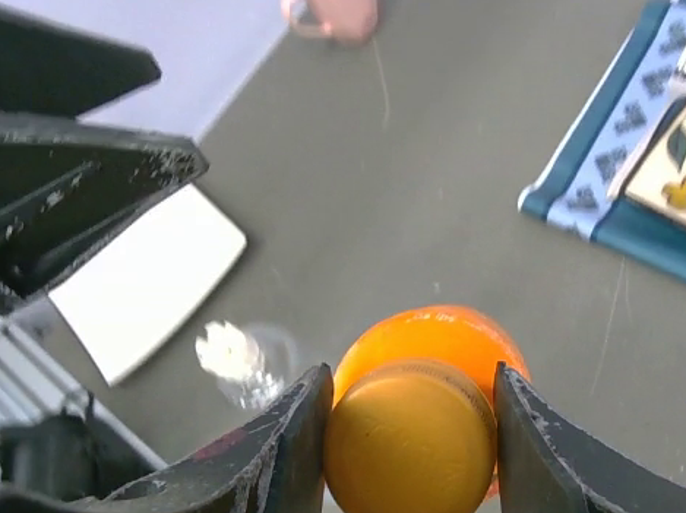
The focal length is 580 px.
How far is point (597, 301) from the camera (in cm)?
50.4
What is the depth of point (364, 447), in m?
0.125
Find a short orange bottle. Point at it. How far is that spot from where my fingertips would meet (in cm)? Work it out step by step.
Where the fingertips would meet: pixel (415, 378), depth ≈ 14.9 cm
Short orange bottle: pixel (433, 342), depth ≈ 15.7 cm
Ahead = object depth - fingertip depth = 15.7 - 14.9 = 0.8 cm
Right of the fingertips ≈ 0.5 cm
Down from the fingertips ≈ -0.9 cm
Straight-line distance = sqrt(ahead^2 + right^2 + down^2) = sqrt(0.8^2 + 0.5^2 + (-0.9)^2) = 1.3 cm
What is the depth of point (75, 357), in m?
0.654
